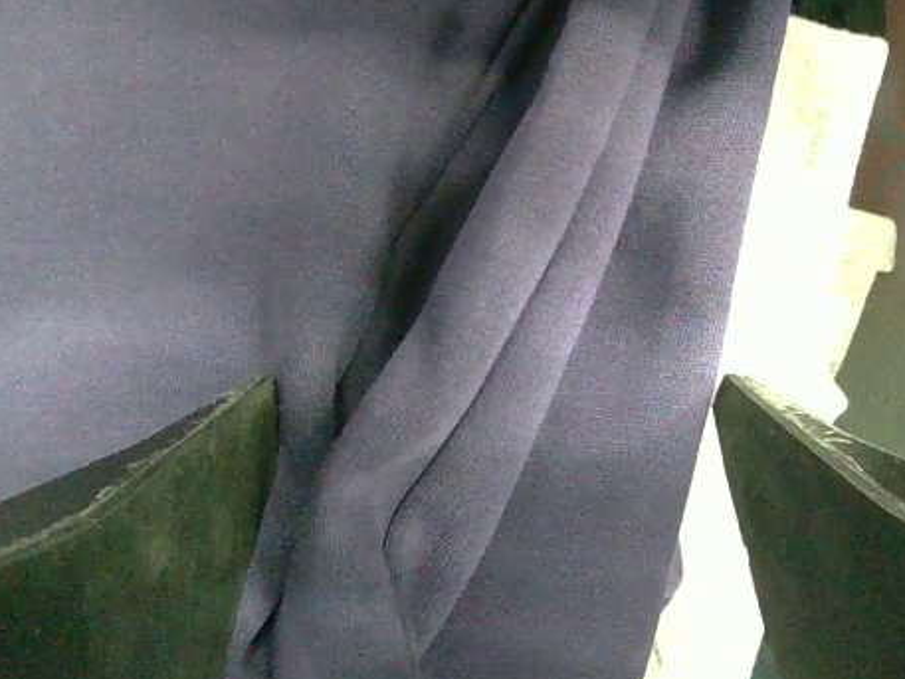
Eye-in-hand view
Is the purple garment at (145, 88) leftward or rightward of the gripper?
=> Left.
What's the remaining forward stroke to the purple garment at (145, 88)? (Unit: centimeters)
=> About 3.7 cm.
